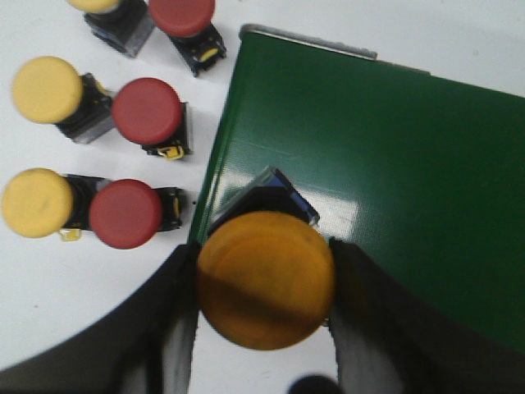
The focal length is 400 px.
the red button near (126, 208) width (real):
3.8 centimeters.
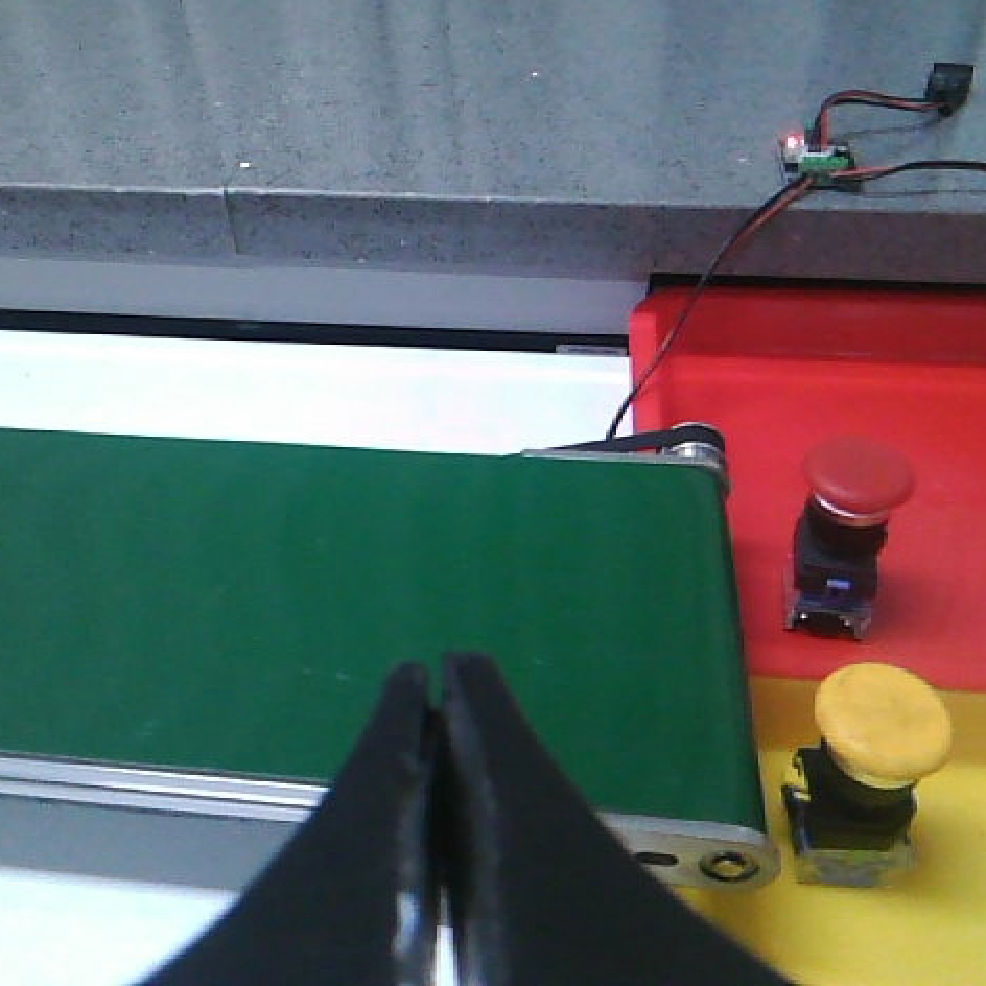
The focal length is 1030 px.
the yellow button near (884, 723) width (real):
3.7 centimeters.
